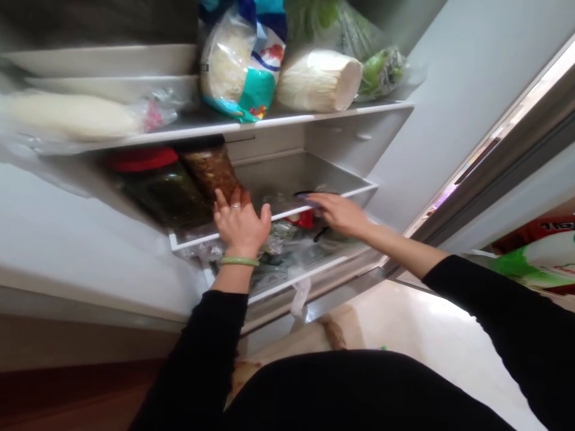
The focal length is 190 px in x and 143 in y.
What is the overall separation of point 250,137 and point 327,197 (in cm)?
36.0

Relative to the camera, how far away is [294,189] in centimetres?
68.4

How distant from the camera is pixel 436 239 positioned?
40.7 centimetres

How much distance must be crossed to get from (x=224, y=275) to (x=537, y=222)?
527mm

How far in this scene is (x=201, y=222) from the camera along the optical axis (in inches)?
14.38

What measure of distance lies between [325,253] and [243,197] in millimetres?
330

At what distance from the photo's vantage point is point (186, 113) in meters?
0.288

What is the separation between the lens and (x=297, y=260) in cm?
54.0

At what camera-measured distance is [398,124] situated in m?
0.357

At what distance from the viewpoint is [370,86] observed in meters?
0.293

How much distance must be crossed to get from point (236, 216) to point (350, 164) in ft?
1.240

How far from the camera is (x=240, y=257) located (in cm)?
32.9

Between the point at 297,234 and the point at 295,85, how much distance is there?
1.518 ft

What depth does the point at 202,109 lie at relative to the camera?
0.285 m

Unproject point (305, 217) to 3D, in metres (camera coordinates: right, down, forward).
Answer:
(0.054, 0.008, 0.548)

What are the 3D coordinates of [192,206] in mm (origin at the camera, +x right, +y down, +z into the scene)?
(-160, -20, 329)

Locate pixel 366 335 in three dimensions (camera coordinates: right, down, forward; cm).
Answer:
(52.1, 104.2, 116.2)

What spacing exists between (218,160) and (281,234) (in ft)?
0.903
